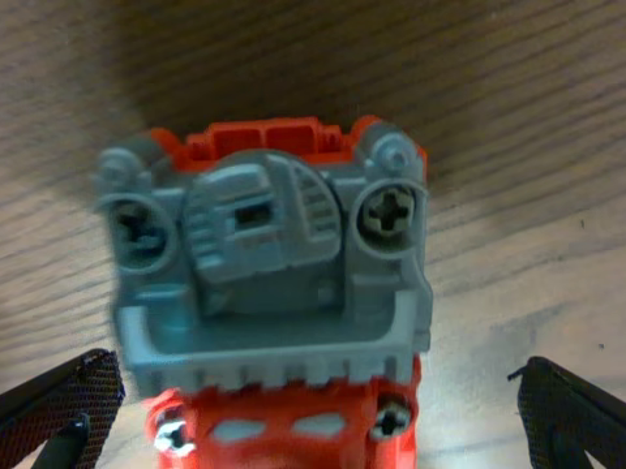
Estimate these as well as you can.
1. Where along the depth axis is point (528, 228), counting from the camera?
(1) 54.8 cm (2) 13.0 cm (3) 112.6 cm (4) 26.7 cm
(2) 13.0 cm
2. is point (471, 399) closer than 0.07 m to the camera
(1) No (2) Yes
(1) No
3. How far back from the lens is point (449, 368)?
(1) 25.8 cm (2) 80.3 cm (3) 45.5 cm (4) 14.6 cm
(4) 14.6 cm
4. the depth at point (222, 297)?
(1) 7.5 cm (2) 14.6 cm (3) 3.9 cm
(1) 7.5 cm
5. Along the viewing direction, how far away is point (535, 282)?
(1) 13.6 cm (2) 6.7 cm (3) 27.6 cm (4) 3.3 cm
(1) 13.6 cm
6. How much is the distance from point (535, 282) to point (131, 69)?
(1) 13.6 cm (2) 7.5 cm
(1) 13.6 cm
